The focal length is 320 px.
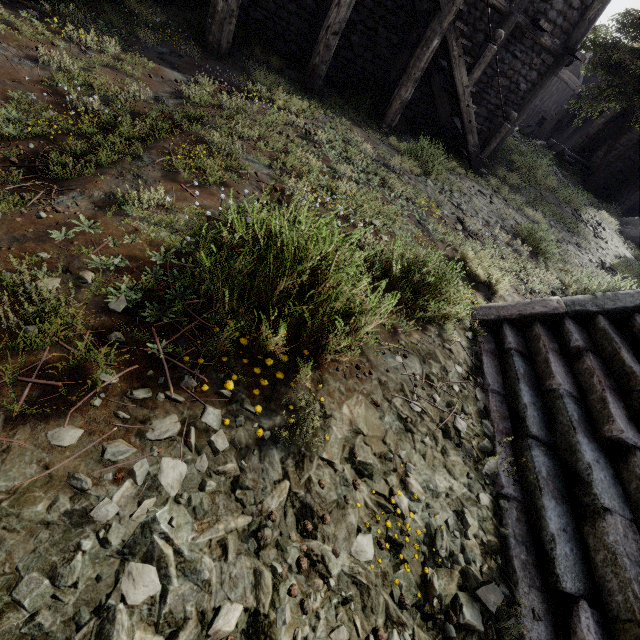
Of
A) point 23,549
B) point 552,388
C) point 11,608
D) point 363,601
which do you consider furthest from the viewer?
point 552,388

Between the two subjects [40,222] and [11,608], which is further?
[40,222]

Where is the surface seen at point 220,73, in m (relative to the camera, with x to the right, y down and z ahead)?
(-2.20, -5.44, 7.06)

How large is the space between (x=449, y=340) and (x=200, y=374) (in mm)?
2827

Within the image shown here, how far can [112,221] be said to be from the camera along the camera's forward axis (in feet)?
9.11

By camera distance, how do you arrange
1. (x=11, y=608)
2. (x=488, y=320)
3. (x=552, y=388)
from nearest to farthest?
(x=11, y=608) < (x=552, y=388) < (x=488, y=320)

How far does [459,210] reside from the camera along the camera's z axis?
7387 millimetres

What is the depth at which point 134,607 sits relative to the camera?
4.55 feet

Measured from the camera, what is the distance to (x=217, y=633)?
143 cm

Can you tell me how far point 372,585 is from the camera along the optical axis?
1.83m

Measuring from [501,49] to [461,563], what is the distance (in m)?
13.6

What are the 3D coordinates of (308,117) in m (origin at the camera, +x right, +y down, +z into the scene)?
(-0.24, -4.28, 6.76)

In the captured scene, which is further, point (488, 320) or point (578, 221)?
point (578, 221)

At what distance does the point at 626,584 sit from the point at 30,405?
3.66m

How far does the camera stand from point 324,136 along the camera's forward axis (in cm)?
638

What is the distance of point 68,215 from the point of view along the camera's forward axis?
270 cm

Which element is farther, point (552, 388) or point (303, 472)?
point (552, 388)

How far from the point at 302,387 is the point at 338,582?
1.19 metres

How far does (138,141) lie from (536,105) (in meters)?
44.3

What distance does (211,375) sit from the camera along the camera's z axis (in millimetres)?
2219

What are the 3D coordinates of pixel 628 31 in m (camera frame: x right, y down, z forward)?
(16.71, -15.62, 17.33)

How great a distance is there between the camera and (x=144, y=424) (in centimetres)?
185

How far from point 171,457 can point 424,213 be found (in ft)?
19.4
